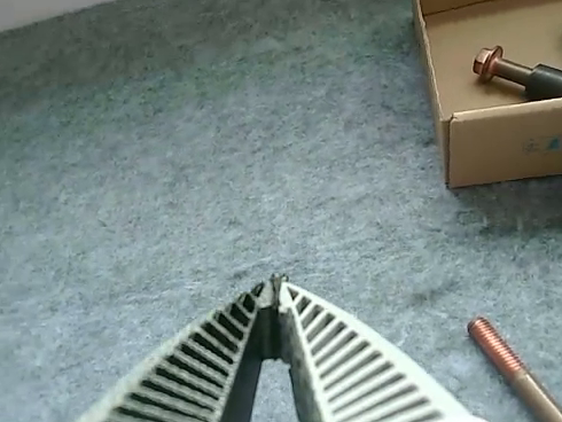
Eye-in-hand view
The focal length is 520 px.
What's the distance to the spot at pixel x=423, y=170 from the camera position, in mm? 273 millimeters
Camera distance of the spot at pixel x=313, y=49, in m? 0.353 meters
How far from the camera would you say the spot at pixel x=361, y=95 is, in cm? 31.7 centimeters
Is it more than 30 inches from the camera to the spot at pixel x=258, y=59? no
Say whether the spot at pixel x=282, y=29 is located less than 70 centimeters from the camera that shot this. yes
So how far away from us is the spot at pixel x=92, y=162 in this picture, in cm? 34.9 centimeters
